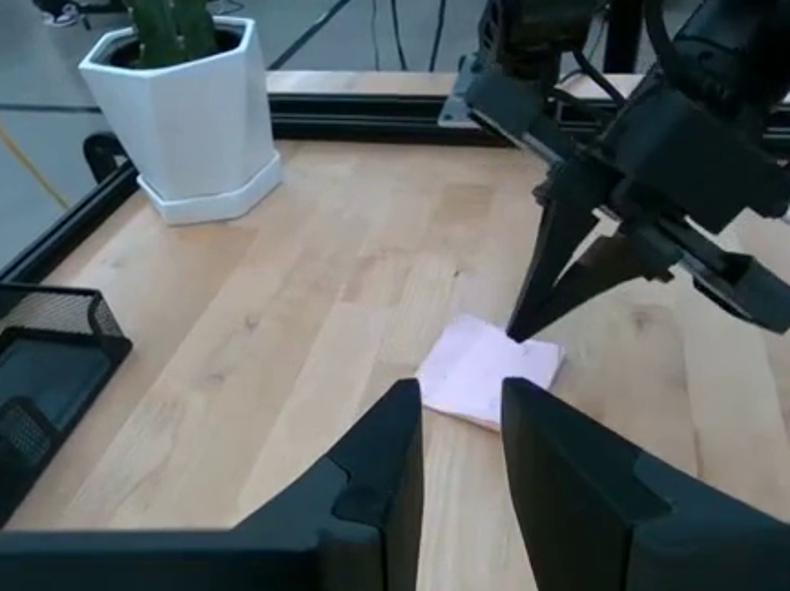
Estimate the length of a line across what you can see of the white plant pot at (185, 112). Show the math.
Physical span ≈ 12.3 cm
Opposite edges: (117, 134), (267, 109)
Span in the image = √((267 − 117)² + (134 − 109)²) = 152 px
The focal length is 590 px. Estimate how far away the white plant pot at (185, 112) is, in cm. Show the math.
Depth = focal length × physical span ÷ span in the image = 590 × 12.3 ÷ 152 = 47.7 cm
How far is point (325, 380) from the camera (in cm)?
37.5
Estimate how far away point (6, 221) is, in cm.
220.6
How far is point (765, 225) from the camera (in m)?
0.445
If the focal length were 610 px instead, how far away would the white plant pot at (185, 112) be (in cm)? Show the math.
Depth = focal length × physical span ÷ span in the image = 610 × 12.3 ÷ 152 = 49.4 cm
